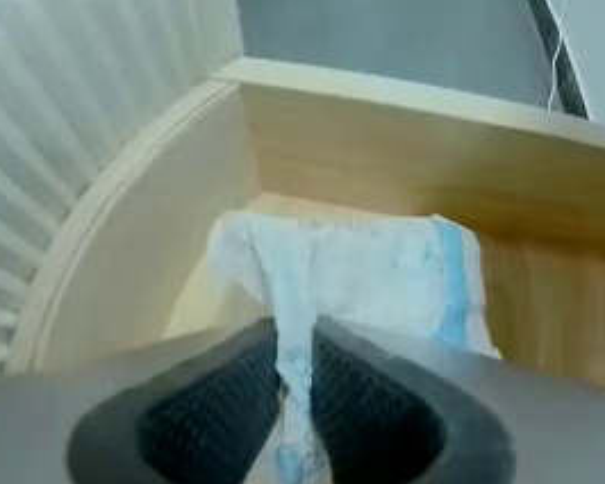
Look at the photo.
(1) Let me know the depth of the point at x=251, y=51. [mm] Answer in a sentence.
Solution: The camera sees the point at x=251, y=51 at a depth of 931 mm.
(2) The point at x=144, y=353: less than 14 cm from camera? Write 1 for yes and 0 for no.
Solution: 1
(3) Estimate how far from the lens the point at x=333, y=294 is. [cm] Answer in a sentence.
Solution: The camera sees the point at x=333, y=294 at a depth of 11.4 cm.
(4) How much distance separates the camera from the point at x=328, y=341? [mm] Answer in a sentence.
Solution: The range from the camera to the point at x=328, y=341 is 100 mm.
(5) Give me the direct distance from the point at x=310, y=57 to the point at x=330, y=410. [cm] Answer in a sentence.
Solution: The point at x=310, y=57 and the point at x=330, y=410 sit about 101.2 cm from each other.
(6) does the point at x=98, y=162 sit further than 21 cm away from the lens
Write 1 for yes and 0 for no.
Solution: 0
